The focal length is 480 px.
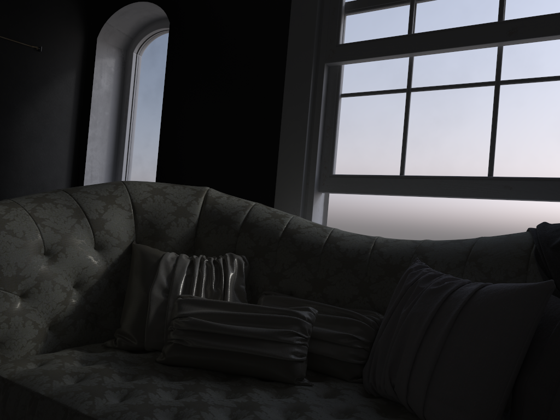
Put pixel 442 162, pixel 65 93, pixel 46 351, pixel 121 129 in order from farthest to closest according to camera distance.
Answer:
pixel 121 129 → pixel 65 93 → pixel 442 162 → pixel 46 351

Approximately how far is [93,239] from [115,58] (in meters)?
2.67

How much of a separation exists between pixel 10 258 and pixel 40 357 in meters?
0.37

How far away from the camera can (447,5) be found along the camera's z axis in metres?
2.40

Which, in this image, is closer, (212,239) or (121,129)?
(212,239)

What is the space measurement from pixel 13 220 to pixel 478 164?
203cm

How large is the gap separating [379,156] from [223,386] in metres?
1.56

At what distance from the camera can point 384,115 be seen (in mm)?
2595

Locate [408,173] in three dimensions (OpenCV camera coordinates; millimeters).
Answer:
(666, -241, 2507)

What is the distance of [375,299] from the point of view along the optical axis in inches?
72.8

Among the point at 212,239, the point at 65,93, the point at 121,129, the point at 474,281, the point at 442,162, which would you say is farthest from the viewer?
the point at 121,129

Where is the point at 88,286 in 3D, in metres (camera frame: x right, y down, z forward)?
(-0.78, 0.27, 1.97)

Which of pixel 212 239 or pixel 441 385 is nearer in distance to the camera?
pixel 441 385

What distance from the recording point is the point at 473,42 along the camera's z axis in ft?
7.54

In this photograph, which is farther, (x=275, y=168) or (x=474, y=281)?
(x=275, y=168)

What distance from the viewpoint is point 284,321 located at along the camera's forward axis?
1.66 metres

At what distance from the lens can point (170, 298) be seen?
6.16 ft

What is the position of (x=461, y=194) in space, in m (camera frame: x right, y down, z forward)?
(0.88, -0.12, 2.33)

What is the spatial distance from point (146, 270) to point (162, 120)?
184cm

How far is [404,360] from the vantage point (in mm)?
1415

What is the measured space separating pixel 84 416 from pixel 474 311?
1101 mm

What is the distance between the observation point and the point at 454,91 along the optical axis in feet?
7.90

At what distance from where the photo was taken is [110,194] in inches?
84.8
